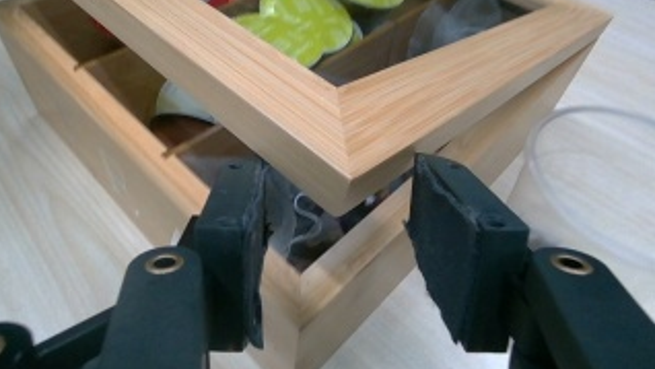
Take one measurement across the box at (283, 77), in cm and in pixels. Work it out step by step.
Real size ~ 28.8 cm
Edge pixels: (23, 77), (571, 77)
Size in the image = 571 - 23 = 548 px
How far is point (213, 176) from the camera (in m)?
0.17
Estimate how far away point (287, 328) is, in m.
0.14
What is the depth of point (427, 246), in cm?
9.0
